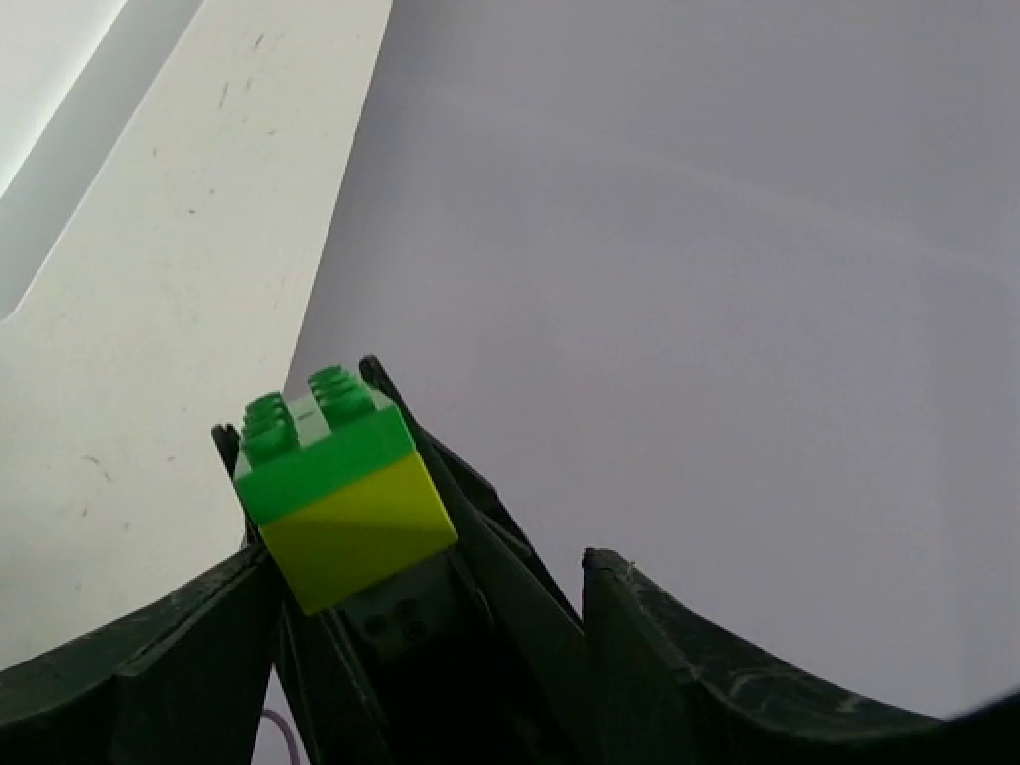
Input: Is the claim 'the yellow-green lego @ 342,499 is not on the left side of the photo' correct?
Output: No
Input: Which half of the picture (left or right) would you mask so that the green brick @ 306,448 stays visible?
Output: Right
